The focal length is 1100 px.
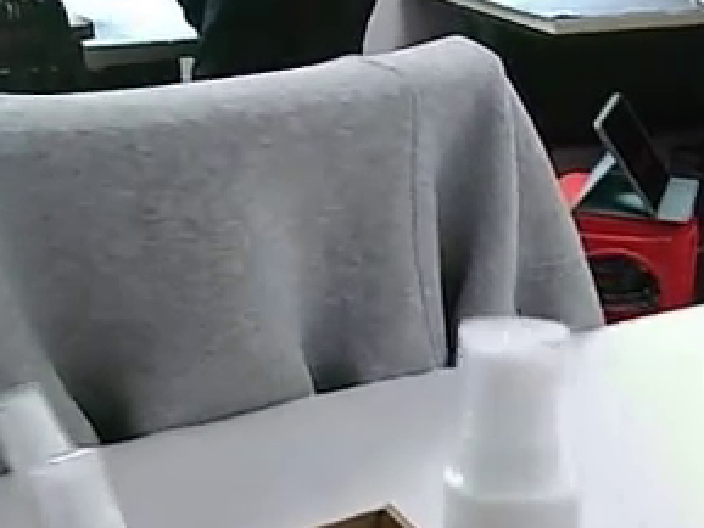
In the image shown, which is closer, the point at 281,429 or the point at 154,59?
the point at 281,429

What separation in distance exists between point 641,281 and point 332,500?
59.94 inches

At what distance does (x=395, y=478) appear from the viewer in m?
0.576

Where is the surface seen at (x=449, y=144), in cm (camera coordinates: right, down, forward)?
(5.4, -6.6, 62.3)

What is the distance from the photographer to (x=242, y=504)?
56.7 cm

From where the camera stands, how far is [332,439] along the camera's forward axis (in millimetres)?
621

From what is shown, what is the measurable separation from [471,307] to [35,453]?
403mm

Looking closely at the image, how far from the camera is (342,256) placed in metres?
0.648

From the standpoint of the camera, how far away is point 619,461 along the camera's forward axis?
22.52 inches

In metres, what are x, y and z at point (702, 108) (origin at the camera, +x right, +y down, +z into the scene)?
(0.825, -0.372, 2.574)

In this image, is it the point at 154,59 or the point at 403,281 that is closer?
the point at 403,281

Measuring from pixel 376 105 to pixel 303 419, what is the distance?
18.4cm

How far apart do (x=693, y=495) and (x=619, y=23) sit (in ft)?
6.092

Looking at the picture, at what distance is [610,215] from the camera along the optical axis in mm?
1959

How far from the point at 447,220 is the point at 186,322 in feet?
0.534

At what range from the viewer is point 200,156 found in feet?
1.920

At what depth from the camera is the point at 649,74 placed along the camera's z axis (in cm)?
253.5

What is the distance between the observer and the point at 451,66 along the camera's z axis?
1.976 ft

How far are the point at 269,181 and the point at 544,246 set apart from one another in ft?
0.574

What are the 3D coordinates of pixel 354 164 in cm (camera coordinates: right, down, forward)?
(0.2, -5.5, 63.2)
